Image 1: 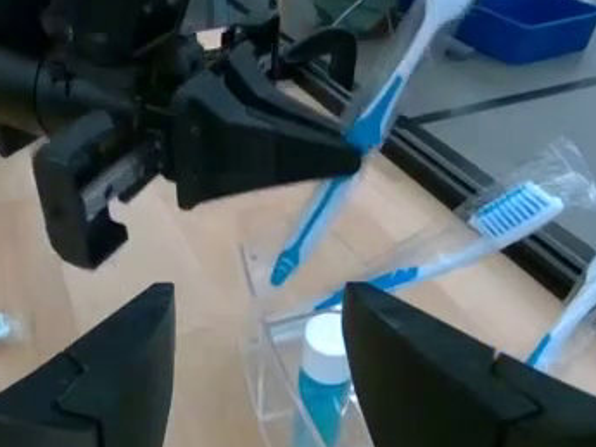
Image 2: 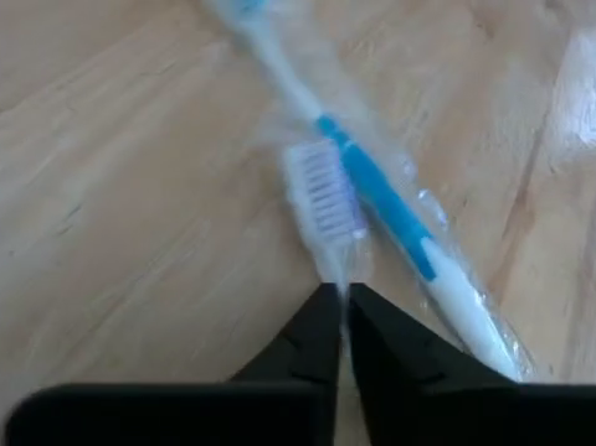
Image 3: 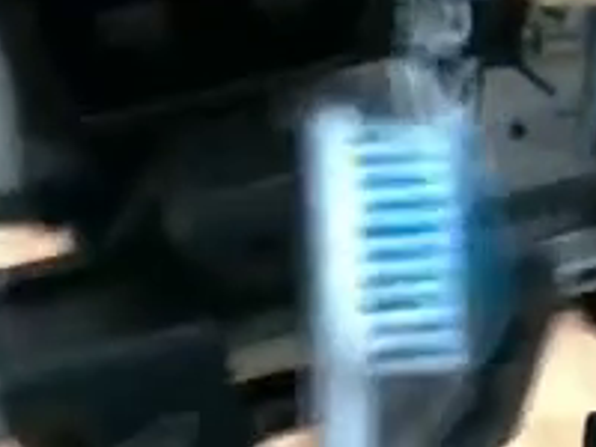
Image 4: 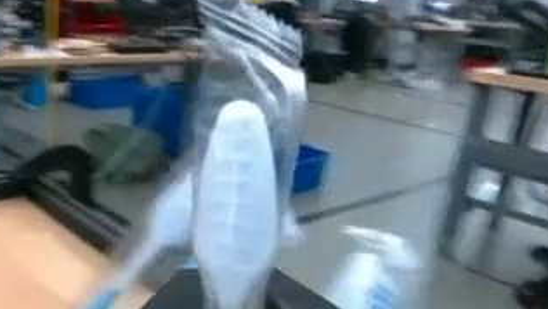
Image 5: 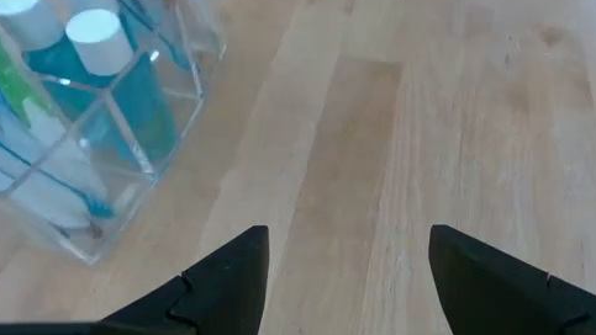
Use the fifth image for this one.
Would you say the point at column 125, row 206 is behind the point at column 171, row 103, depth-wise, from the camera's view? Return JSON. {"value": false}
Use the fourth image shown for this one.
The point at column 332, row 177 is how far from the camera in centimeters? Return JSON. {"value_cm": 356.5}
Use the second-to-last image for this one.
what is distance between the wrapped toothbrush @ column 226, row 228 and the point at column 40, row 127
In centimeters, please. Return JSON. {"value_cm": 368.1}
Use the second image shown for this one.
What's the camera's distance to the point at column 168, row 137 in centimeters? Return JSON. {"value_cm": 8.5}
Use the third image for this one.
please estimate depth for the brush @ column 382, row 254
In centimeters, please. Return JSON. {"value_cm": 10.9}
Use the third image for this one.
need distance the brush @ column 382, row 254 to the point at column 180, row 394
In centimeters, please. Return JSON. {"value_cm": 3.3}
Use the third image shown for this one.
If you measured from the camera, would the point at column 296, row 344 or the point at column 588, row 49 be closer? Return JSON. {"value": "point at column 296, row 344"}
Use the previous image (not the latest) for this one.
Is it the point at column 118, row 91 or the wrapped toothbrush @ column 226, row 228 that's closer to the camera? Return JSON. {"value": "wrapped toothbrush @ column 226, row 228"}
